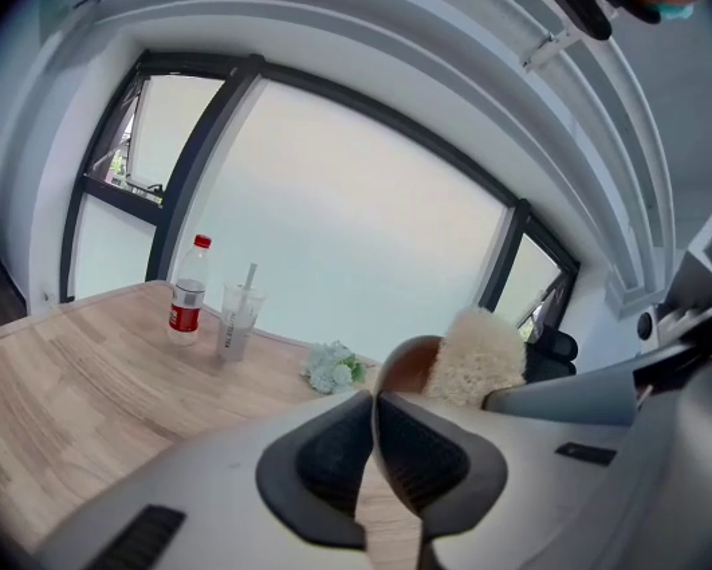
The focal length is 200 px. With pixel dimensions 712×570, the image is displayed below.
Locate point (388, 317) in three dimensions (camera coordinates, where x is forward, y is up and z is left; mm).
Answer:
(1006, -164, -162)

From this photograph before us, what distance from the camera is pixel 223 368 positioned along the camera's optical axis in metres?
0.347

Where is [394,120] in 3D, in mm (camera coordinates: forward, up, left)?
(773, 769, -169)

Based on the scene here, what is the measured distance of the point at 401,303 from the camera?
100.5 centimetres

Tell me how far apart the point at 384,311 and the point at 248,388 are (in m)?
0.750

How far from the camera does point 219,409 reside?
25.5 cm

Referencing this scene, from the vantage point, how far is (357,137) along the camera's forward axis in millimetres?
823

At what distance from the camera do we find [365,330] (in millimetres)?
999

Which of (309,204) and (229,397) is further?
(309,204)

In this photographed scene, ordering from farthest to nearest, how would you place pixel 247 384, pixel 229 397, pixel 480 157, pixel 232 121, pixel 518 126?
1. pixel 480 157
2. pixel 232 121
3. pixel 518 126
4. pixel 247 384
5. pixel 229 397

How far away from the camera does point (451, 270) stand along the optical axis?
1.021 meters

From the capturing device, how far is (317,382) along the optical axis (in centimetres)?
40.2

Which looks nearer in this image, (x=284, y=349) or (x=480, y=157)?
(x=284, y=349)

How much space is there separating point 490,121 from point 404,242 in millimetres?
650

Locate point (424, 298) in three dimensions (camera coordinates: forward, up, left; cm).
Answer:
(102.2, -7.1, -35.9)

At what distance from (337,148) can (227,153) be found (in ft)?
1.668

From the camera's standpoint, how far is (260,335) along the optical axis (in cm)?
52.9

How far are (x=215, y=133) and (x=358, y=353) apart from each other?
1247 mm

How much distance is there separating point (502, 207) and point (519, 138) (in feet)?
1.578

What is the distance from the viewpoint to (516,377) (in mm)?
89

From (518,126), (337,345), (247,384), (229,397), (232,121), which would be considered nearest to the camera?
(229,397)

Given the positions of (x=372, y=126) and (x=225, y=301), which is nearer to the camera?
(x=225, y=301)

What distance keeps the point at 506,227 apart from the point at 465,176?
1.290 ft
